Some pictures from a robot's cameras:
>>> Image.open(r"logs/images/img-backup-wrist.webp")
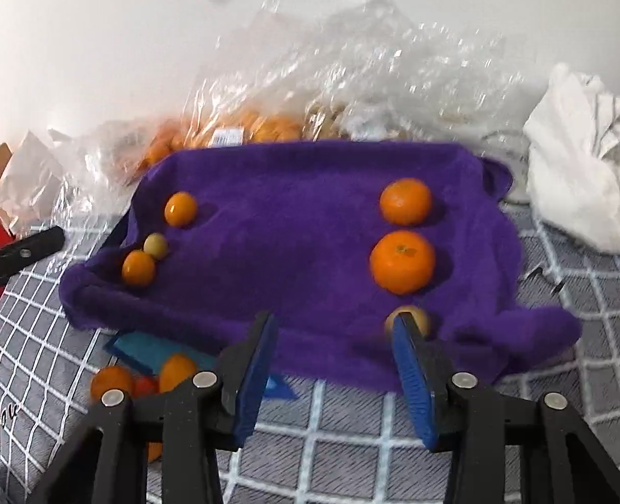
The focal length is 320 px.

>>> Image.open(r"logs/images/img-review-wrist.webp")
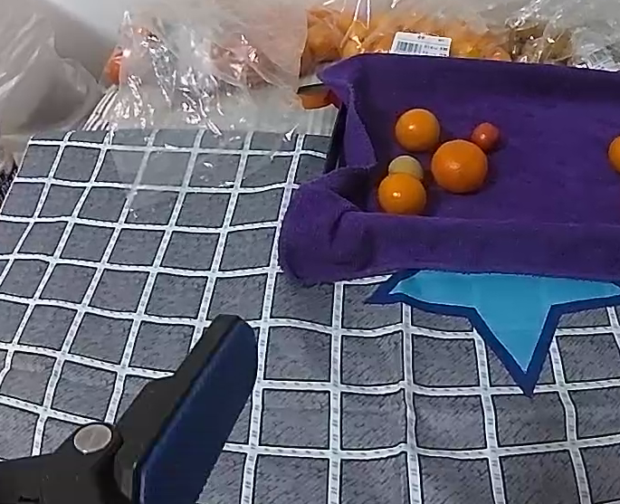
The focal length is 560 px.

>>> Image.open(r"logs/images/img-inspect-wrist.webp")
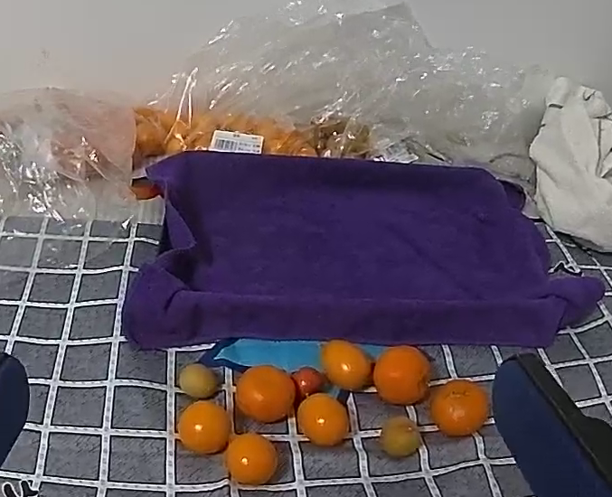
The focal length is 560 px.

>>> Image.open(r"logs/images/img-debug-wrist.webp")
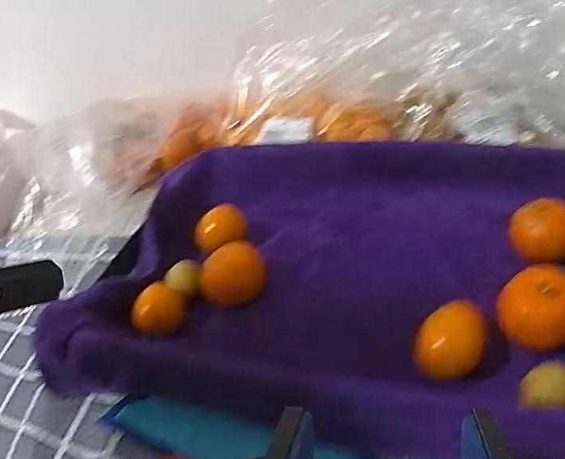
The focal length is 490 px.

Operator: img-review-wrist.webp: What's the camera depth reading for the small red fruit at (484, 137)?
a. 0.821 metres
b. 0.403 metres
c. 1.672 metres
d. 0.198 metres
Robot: b. 0.403 metres
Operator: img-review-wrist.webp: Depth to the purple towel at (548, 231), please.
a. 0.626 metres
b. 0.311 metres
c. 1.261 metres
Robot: b. 0.311 metres
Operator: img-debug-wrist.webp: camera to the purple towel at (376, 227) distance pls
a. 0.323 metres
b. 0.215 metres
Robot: a. 0.323 metres
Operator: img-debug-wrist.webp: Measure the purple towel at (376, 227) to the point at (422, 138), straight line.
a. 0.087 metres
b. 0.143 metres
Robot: a. 0.087 metres
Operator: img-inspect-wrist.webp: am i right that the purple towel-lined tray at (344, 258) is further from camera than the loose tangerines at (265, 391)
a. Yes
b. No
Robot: a. Yes
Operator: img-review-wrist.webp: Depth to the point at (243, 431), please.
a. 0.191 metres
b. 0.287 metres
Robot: b. 0.287 metres
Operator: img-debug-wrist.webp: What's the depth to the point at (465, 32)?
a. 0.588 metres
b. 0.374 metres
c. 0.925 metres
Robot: b. 0.374 metres
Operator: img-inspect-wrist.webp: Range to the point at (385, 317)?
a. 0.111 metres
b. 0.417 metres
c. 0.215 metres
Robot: b. 0.417 metres
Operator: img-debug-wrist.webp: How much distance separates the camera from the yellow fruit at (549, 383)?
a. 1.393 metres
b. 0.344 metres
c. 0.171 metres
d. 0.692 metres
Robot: c. 0.171 metres
